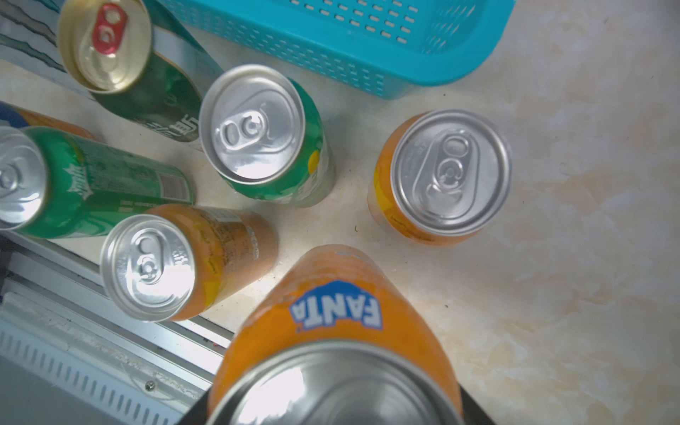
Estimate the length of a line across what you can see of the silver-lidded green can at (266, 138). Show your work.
Real size ≈ 6.1 cm
Opposite edges: (207, 157), (321, 121)
Size in the image = √((321 - 207)² + (157 - 121)²) = 120 px
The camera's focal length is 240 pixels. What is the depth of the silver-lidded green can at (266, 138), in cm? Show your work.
Distance = focal length × real size / size in the image = 240 × 6.1 / 120 = 12.2 cm
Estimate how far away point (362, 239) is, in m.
0.23
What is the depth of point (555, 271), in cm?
20.8
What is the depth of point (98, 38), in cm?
12.6
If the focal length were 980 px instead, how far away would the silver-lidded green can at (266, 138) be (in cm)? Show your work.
Distance = focal length × real size / size in the image = 980 × 6.1 / 120 = 49.8 cm
